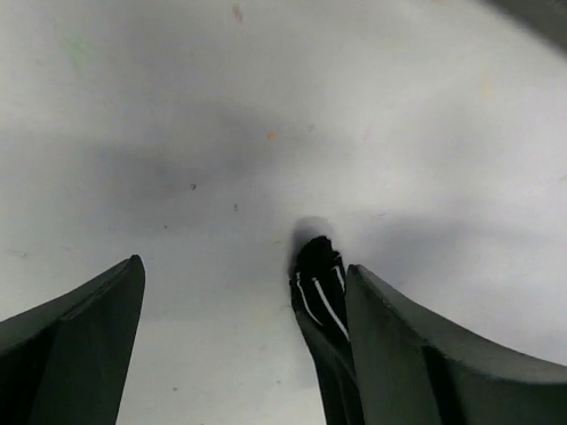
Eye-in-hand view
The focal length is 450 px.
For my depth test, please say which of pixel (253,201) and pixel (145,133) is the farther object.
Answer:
pixel (253,201)
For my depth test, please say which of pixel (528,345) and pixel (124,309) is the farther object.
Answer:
pixel (528,345)
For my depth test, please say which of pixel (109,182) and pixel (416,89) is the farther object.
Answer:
pixel (416,89)
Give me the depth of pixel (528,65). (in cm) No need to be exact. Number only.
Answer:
27
